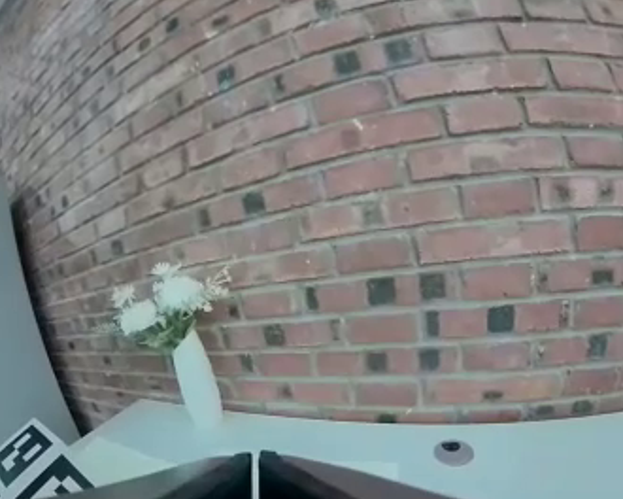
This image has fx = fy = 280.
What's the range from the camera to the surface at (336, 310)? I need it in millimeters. 457 millimeters.
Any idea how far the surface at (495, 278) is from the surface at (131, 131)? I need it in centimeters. 71.6 centimeters.
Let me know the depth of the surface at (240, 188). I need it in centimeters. 48.2 centimeters.
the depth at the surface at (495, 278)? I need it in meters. 0.395 meters.
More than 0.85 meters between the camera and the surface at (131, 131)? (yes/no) No.
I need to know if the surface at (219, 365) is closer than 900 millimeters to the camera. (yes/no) Yes.
